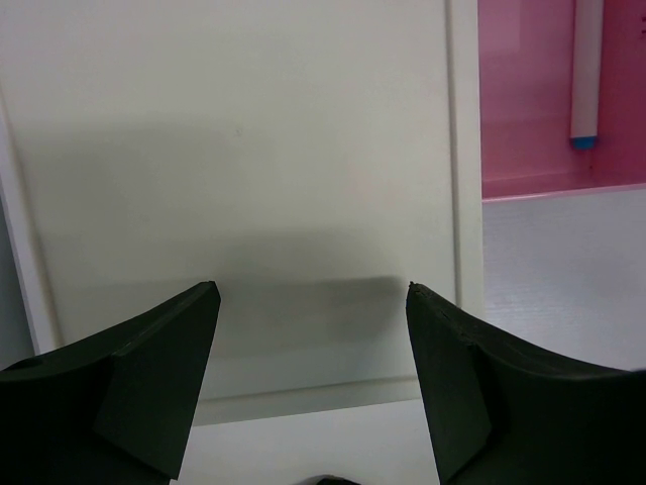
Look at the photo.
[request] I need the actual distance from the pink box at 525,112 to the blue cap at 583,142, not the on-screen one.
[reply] ~4.1 centimeters
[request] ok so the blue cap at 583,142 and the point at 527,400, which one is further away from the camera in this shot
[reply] The blue cap at 583,142
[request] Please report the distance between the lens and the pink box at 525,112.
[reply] ~22.5 centimeters
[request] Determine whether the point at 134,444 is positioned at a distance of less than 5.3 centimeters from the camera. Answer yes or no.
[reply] No
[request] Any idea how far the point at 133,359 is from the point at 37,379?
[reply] ~2.8 centimeters
